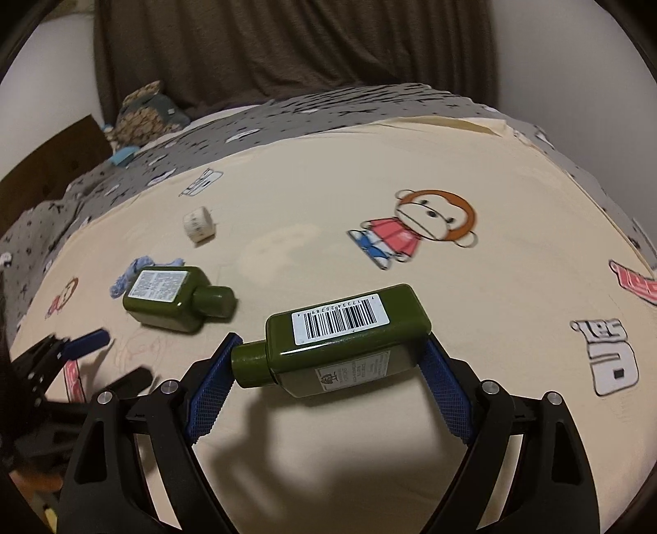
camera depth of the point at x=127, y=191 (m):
0.52
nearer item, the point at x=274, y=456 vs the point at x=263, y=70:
point at x=274, y=456
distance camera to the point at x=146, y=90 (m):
0.99
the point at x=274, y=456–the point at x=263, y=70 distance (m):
1.50
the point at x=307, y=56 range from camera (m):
0.96
